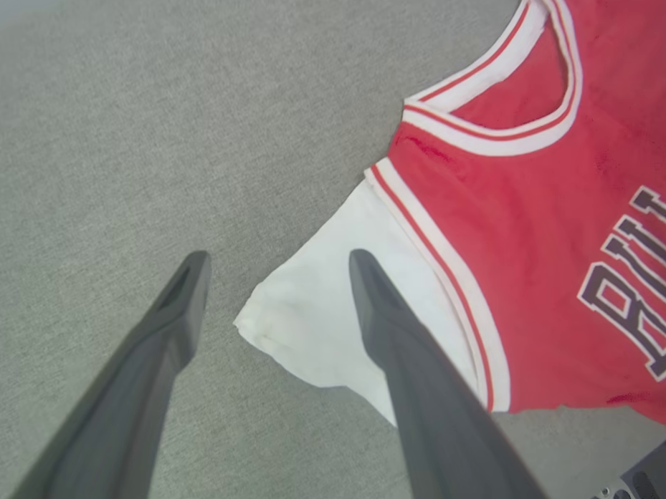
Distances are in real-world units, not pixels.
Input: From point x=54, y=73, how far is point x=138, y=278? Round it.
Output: 17 cm
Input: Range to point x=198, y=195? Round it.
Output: 21 cm
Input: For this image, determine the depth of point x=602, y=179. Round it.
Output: 24 cm
